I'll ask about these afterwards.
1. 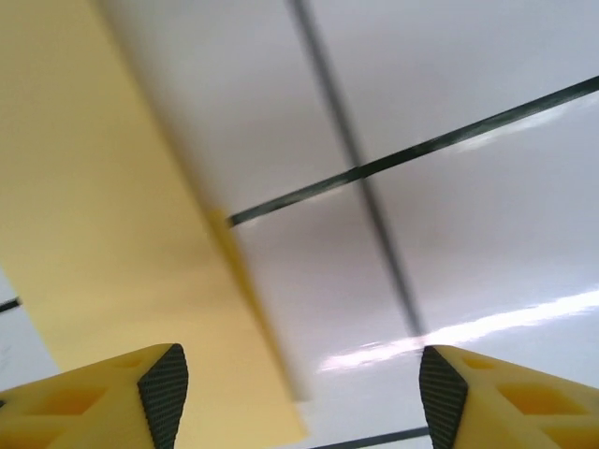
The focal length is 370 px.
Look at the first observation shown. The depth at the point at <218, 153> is 131 mm.
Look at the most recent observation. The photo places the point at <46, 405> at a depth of 67 mm.
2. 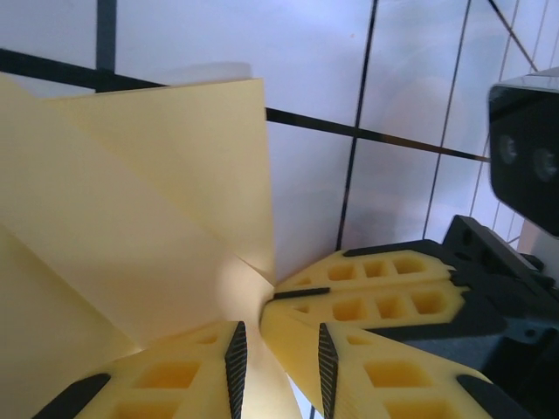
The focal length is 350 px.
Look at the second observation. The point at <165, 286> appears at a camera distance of 92 mm.
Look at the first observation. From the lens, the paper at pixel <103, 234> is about 148 mm away.
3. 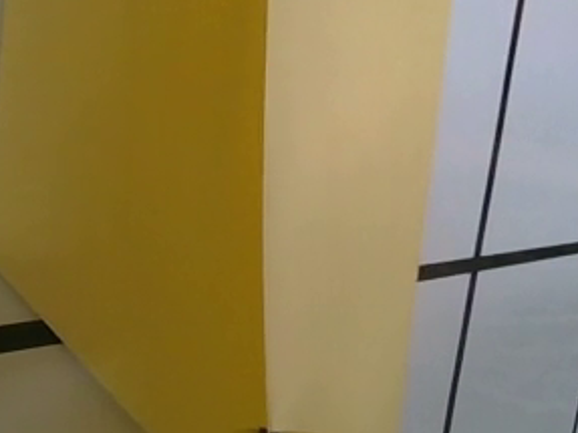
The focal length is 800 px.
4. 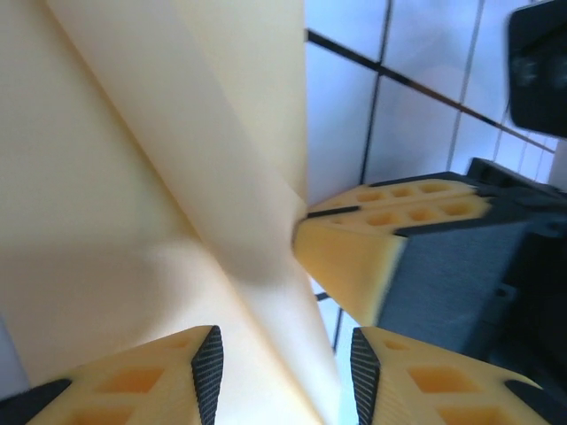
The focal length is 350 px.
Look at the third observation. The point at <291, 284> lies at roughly 149 mm from the camera.
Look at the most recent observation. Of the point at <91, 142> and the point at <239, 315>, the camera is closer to the point at <91, 142>.
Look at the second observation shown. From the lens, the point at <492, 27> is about 236 mm away.
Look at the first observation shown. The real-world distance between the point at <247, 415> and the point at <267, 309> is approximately 50 mm.
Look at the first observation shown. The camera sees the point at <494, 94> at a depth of 111 mm.
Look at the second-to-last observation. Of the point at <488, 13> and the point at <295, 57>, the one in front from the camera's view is the point at <295, 57>.
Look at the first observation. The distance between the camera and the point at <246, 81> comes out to 124 mm.
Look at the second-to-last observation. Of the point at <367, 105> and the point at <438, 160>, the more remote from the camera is the point at <438, 160>.
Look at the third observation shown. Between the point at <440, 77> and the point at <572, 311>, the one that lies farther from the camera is the point at <572, 311>.
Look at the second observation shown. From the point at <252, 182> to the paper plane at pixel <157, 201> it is 33 mm.
